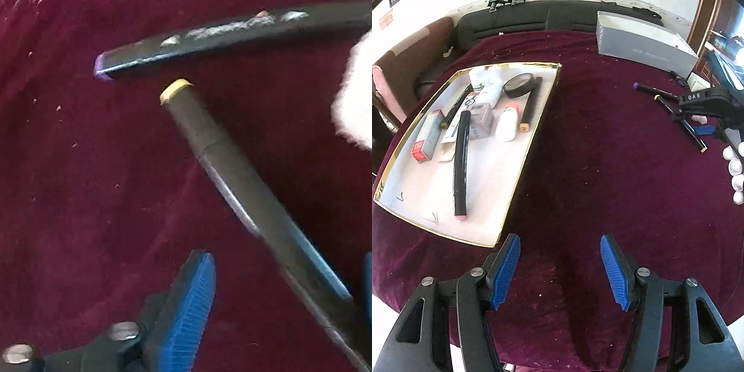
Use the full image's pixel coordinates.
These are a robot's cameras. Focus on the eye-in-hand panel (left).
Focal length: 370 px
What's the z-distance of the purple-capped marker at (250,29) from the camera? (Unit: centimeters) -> I'd estimate 13.5 centimeters.
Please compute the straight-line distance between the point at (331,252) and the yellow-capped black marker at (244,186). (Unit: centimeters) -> About 3.9 centimeters, straight-line.
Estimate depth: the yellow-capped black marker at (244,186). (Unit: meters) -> The camera is 0.123 meters from the yellow-capped black marker at (244,186).
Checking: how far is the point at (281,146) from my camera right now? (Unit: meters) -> Looks like 0.139 meters.
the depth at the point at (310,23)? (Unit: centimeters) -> 12.5 centimeters.
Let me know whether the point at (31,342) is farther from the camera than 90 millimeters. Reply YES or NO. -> YES
